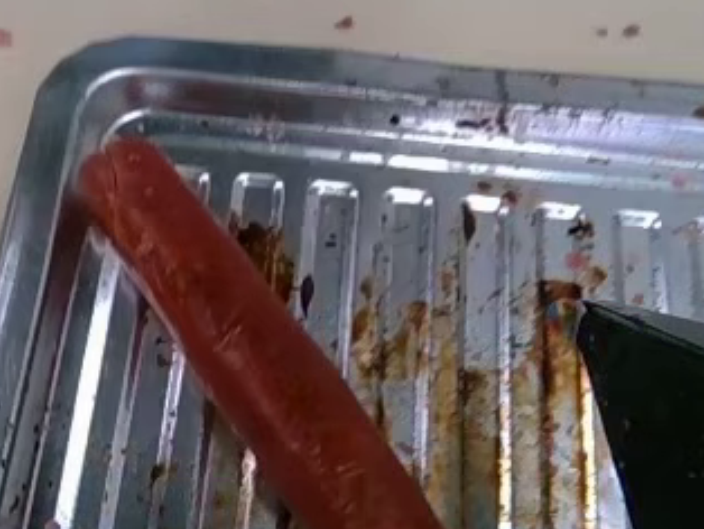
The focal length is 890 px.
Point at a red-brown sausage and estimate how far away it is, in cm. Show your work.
Position in the image: (294, 422)
Edge pixels: (256, 459), (355, 397)
Size in pixels = sqrt((355 - 256)**2 + (459 - 397)**2) = 117 px
True size ~ 1.7 cm
Distance = focal length * true size / size in pixels = 890 * 1.7 / 117 = 12.9 cm
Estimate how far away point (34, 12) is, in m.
0.165
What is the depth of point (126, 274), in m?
0.139
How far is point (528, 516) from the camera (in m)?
0.127
